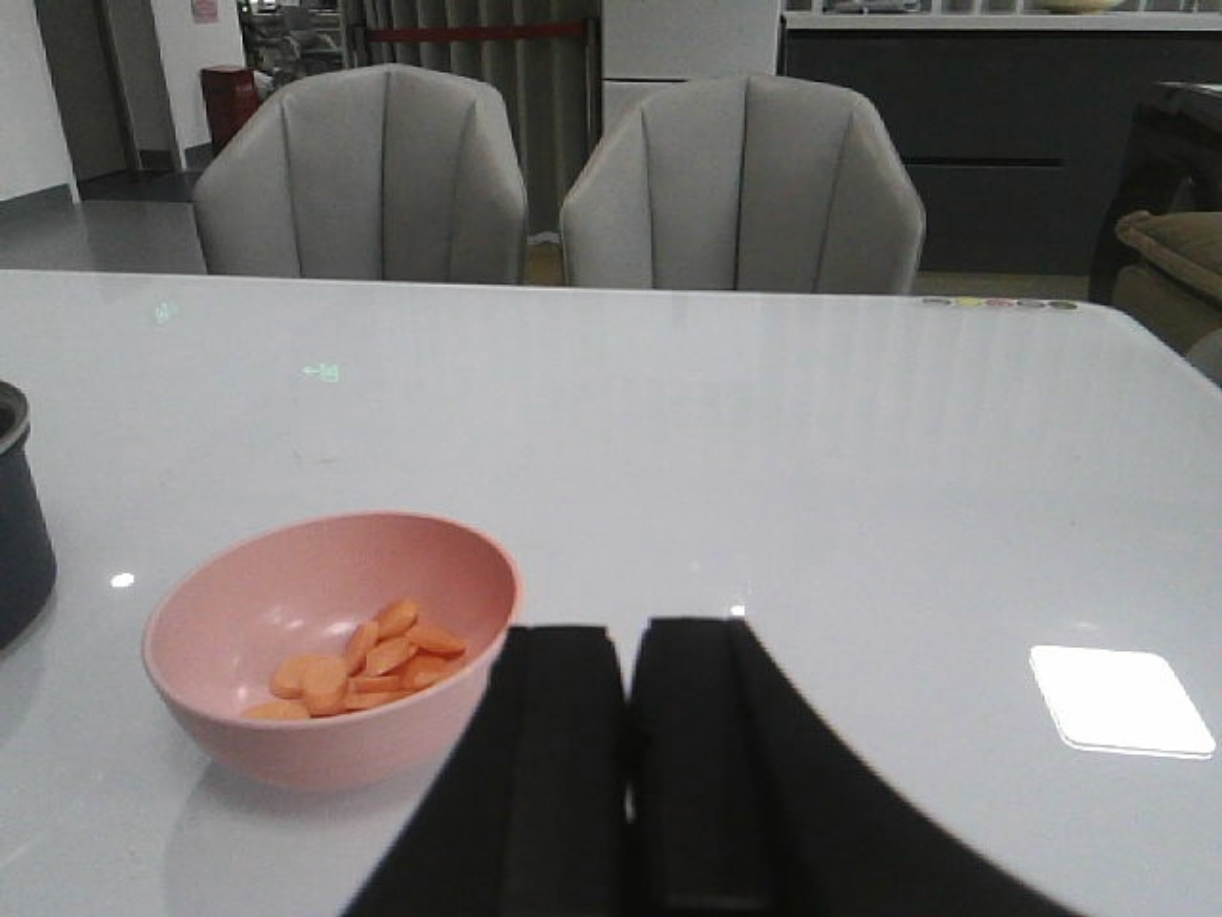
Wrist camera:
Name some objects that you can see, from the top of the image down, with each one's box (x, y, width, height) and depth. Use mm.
- gray upholstered chair: [193, 65, 334, 218], 1221 mm
- gray upholstered chair: [561, 75, 363, 219], 1165 mm
- black pot: [0, 382, 57, 266], 428 mm
- pink bowl: [143, 512, 378, 277], 357 mm
- orange carrot slice: [374, 600, 44, 38], 395 mm
- orange carrot slice: [405, 621, 61, 36], 388 mm
- orange carrot slice: [344, 621, 36, 53], 390 mm
- orange carrot slice: [363, 636, 53, 40], 381 mm
- orange carrot slice: [269, 653, 52, 46], 373 mm
- orange carrot slice: [401, 653, 53, 39], 375 mm
- orange carrot slice: [302, 657, 46, 59], 371 mm
- orange carrot slice: [349, 674, 52, 19], 368 mm
- orange carrot slice: [344, 690, 65, 21], 363 mm
- orange carrot slice: [242, 699, 67, 21], 359 mm

